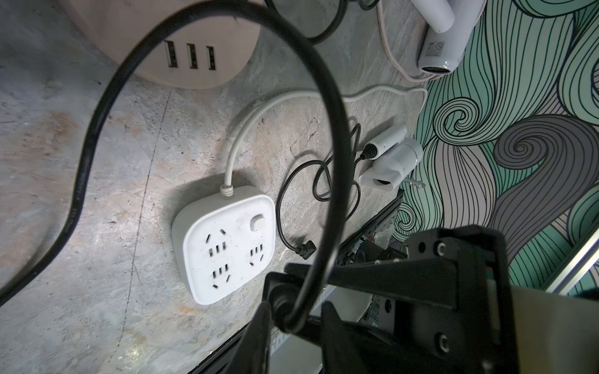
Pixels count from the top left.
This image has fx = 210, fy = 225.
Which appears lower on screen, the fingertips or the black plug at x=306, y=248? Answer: the fingertips
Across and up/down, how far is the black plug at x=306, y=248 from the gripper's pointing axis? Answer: 1.8 centimeters right, 13.3 centimeters down
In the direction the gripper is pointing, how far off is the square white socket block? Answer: 9.0 centimeters
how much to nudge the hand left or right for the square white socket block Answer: 6.4 centimeters left
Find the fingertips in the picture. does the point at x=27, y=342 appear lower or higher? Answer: lower
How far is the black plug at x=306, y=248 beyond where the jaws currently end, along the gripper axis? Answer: 19.0 centimeters
